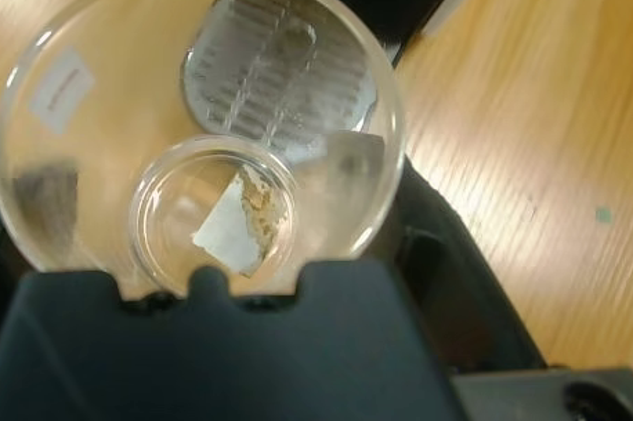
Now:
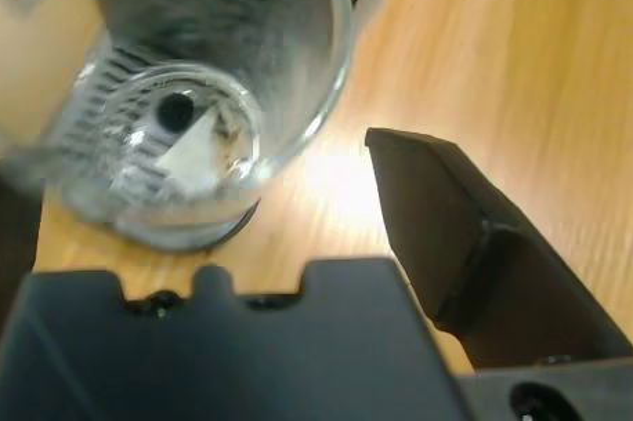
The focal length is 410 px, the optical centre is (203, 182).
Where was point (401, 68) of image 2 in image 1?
[496, 30]
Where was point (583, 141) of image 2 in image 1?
out of view
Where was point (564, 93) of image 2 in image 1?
out of view
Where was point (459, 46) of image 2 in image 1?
[553, 13]
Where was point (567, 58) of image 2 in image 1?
out of view
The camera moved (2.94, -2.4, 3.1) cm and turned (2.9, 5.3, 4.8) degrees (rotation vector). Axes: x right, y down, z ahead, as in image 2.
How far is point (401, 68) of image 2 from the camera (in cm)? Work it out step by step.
Match in image 1: (496, 30)
Lens distortion: small
Corrected for the turn = (496, 30) rotated by (-2.9, -5.3, -4.8) degrees = (426, 40)
Disparity in y = 40 − 68 = -28 px
Pixels from centre = 40 − 182 = -142 px
Depth = (focal length × move down − pixels from centre × move ahead) / disparity = (410 × (-2.4) − (-142) × 3.1) / (-28) = (-984 − (-440.2)) / (-28) = -543.8 / (-28) = 19.4 cm
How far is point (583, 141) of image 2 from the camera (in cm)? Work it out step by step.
Match in image 1: out of view, so can't triangulate
Estimated depth ≈ 18.1 cm
